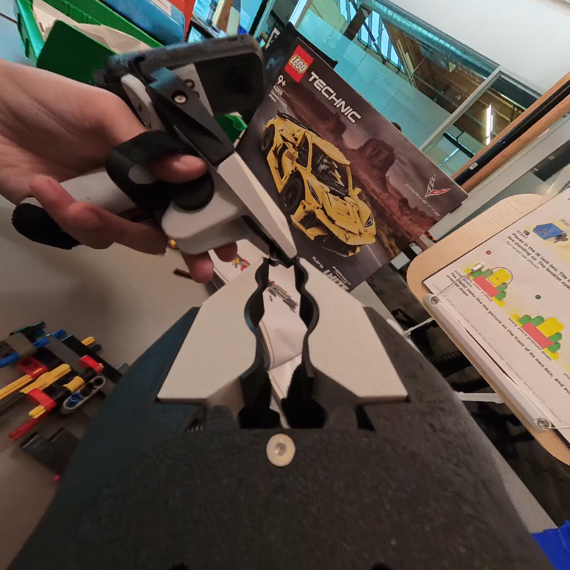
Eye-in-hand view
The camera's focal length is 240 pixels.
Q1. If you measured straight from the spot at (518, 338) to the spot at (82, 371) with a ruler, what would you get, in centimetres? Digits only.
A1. 50.1

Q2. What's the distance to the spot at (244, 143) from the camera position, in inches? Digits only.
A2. 19.2

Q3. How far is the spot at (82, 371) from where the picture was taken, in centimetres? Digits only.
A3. 16.5

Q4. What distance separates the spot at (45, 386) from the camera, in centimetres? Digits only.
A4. 14.6

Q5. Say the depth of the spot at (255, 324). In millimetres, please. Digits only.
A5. 107

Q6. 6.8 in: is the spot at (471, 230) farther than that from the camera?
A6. yes

